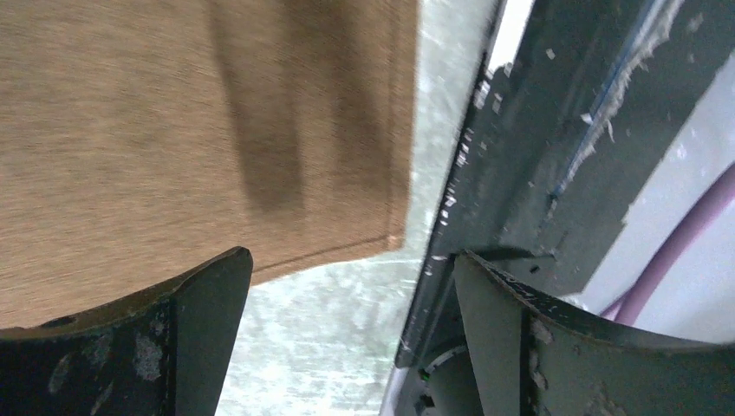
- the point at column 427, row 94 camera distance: 15.0 centimetres
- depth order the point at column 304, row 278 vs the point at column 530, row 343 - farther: the point at column 304, row 278
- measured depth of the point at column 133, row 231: 15.8 centimetres
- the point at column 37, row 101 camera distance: 12.0 centimetres
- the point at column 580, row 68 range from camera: 15.5 centimetres
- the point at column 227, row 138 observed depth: 14.3 centimetres
